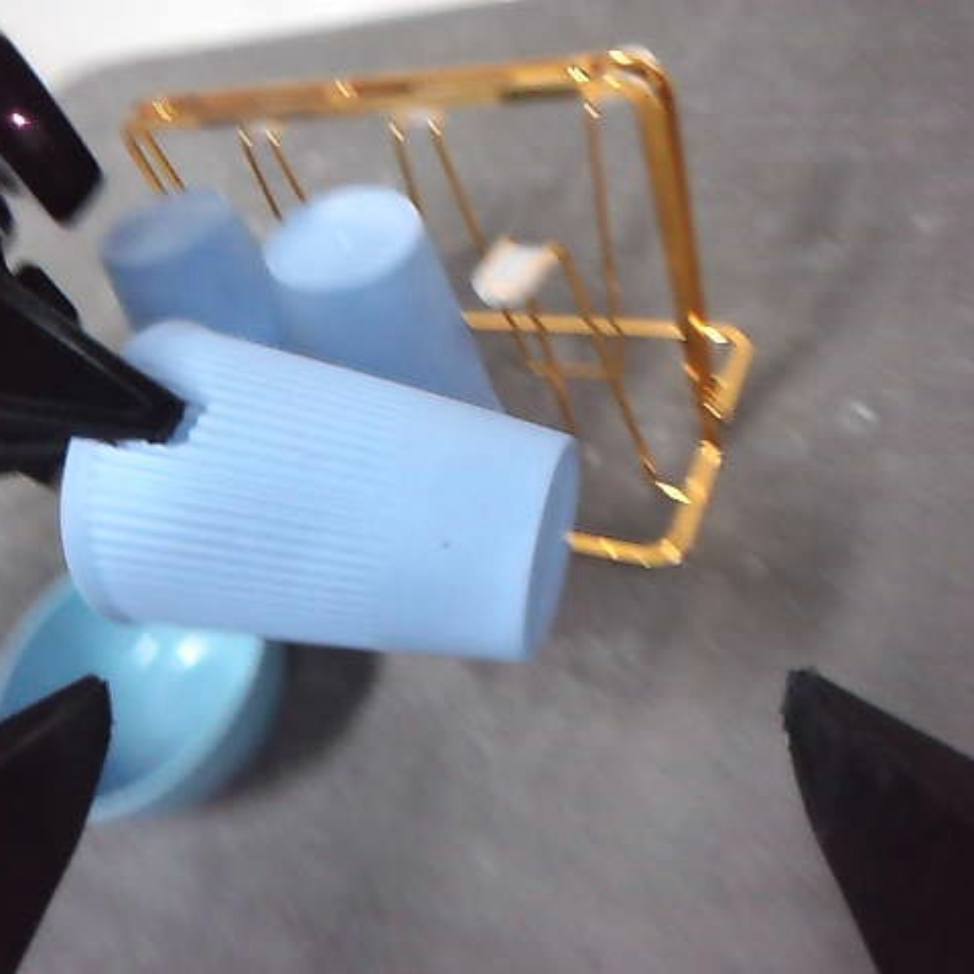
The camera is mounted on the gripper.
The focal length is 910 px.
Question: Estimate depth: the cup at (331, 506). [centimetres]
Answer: 21.1 cm

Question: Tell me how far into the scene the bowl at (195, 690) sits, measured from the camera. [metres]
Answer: 0.391 m

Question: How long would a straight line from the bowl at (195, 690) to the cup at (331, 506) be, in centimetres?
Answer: 21.4 cm

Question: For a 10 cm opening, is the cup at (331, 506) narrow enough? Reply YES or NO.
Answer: YES

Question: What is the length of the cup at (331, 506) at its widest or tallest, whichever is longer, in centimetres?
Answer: 12.0 cm

